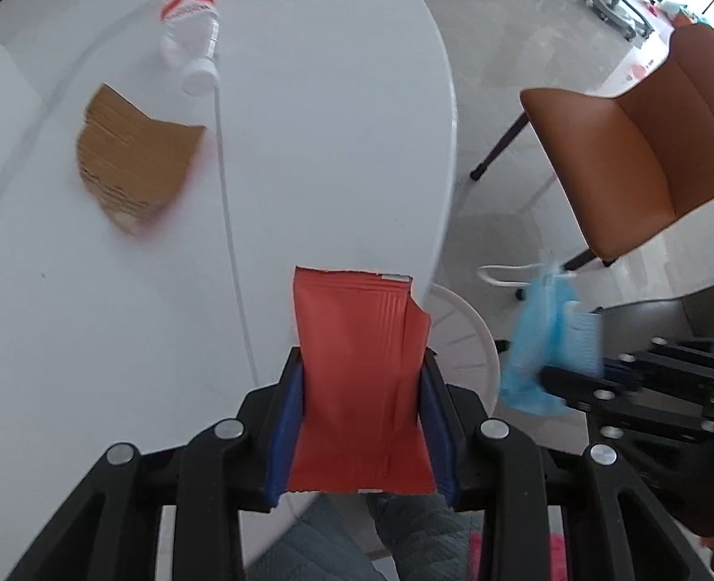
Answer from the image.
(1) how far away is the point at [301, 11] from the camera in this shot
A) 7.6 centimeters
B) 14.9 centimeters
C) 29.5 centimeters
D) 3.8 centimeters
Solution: C
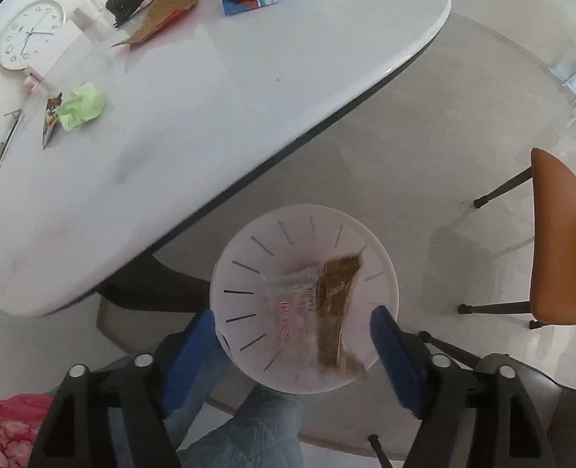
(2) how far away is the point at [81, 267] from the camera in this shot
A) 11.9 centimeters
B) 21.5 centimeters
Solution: A
